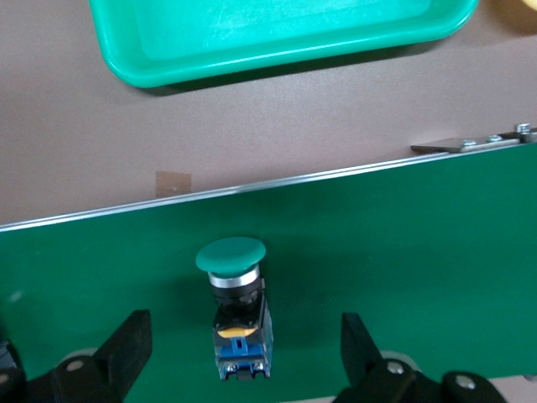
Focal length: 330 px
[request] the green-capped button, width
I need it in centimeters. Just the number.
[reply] 3.8
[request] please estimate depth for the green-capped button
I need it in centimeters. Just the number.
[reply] 17.7
